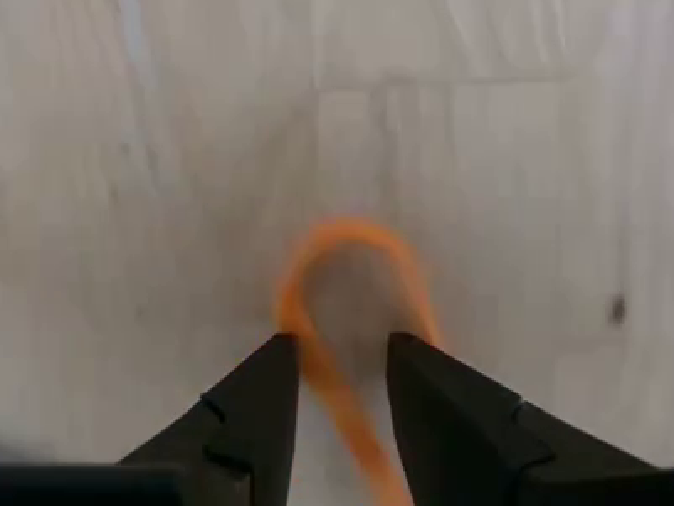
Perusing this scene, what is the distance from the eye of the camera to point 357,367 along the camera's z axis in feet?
0.36

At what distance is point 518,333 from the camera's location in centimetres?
11.3

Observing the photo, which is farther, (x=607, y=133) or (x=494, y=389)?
(x=607, y=133)

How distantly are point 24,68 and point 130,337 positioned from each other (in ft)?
0.18

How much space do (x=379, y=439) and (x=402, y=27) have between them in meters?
0.08

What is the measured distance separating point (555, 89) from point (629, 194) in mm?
25

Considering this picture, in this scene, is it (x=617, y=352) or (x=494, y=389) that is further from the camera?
(x=617, y=352)

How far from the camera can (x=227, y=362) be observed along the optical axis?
10.8cm

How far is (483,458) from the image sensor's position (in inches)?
2.60

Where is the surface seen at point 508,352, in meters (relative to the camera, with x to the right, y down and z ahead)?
(0.034, 0.020, 0.113)

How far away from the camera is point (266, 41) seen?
0.10m

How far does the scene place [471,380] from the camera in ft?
0.27

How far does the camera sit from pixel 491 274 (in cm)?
11.0

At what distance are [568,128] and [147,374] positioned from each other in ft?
0.31

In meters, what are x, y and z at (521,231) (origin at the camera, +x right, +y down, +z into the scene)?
(0.036, -0.004, 0.110)

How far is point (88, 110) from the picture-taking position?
9.8 centimetres

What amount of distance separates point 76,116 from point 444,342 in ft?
0.28

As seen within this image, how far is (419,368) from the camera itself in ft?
0.29

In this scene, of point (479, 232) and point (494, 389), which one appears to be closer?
point (494, 389)

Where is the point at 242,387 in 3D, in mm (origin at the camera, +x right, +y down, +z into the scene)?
(-14, 19, 77)

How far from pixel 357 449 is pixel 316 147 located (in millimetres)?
62
